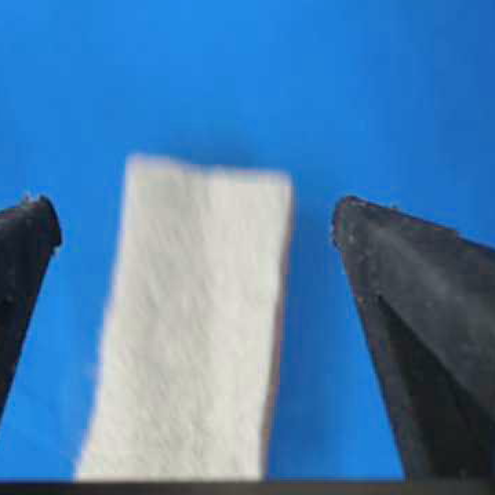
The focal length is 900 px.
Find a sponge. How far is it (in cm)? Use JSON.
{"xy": [192, 317], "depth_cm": 28.1}
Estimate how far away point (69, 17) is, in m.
0.340
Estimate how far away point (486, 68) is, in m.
0.333
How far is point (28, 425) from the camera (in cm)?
29.4
